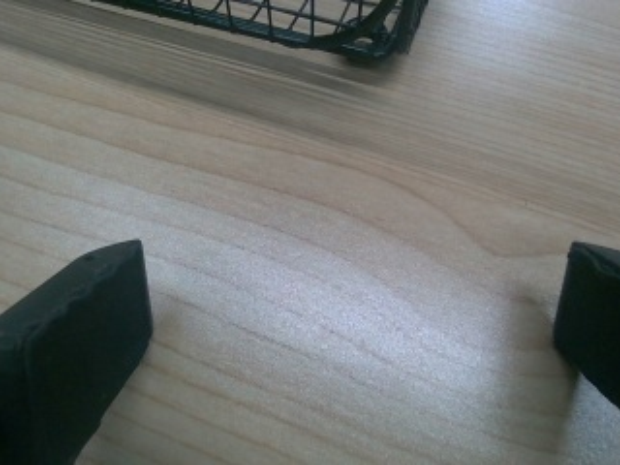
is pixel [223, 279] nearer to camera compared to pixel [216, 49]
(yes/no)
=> Yes.
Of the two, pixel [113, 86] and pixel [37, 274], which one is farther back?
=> Pixel [113, 86].
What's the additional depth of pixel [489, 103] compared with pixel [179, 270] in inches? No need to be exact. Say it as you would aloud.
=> One inch.
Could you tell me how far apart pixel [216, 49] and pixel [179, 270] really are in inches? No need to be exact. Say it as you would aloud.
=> Three inches.
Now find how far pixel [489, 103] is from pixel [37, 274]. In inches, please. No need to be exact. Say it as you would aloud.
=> Five inches.
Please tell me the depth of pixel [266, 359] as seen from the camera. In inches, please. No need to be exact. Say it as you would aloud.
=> Four inches.
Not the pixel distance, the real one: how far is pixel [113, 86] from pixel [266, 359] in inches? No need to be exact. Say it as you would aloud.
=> Four inches.
